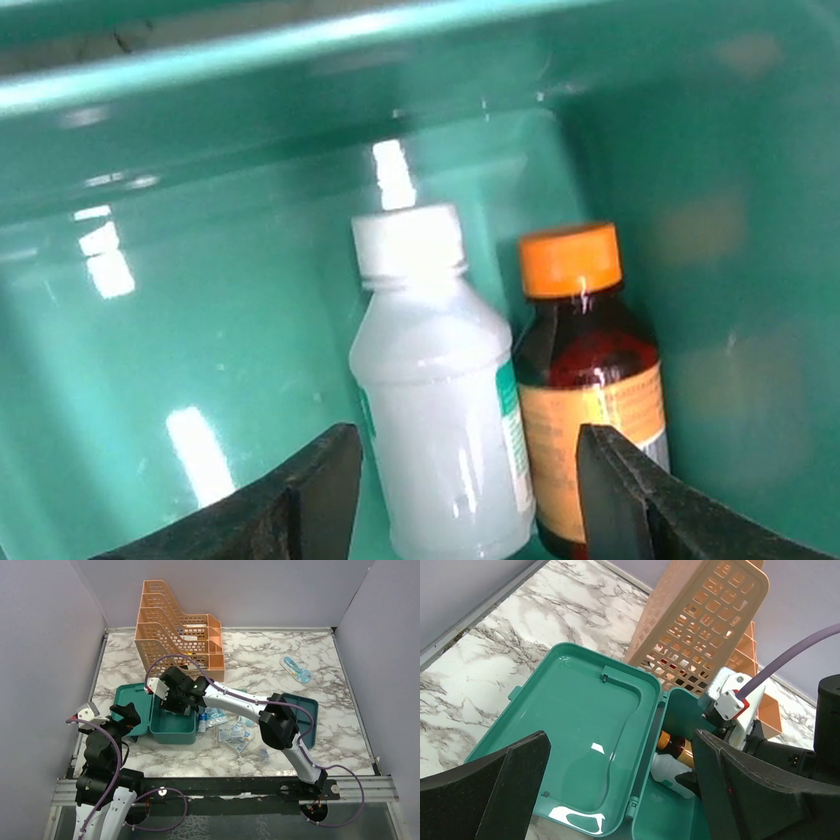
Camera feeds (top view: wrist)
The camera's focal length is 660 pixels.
1. Which one is less far from the gripper tips: the white bottle @ (437, 426) or the orange cap @ (570, 261)?
The white bottle.
